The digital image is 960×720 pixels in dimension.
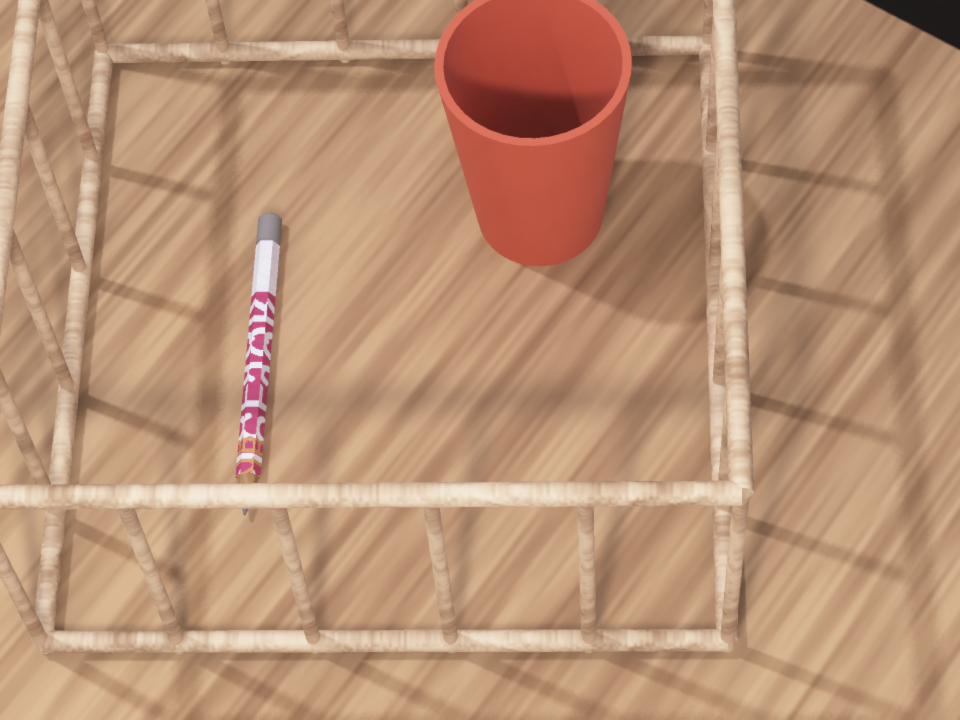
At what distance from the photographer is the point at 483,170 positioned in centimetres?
88.4

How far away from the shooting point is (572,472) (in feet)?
2.96

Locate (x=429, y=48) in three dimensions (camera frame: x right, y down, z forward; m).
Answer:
(-0.019, -0.118, 0.982)

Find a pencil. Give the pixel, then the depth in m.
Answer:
[258, 350], 0.922 m

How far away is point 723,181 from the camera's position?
814mm

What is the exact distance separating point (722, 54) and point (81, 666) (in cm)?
29.7

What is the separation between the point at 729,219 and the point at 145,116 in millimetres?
275

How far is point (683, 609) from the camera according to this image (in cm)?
87.5

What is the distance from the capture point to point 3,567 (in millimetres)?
816

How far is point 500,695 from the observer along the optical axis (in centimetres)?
86.4

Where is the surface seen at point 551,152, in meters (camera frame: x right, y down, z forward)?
(0.024, -0.069, 0.860)

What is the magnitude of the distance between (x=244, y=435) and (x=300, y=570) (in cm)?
10.1

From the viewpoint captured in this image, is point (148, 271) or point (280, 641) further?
point (148, 271)

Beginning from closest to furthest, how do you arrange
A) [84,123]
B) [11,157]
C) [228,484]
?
1. [228,484]
2. [11,157]
3. [84,123]

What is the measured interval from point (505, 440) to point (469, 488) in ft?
0.47

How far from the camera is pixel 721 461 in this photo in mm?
852

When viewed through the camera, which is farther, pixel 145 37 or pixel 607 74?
pixel 145 37

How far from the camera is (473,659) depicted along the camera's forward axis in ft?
2.85
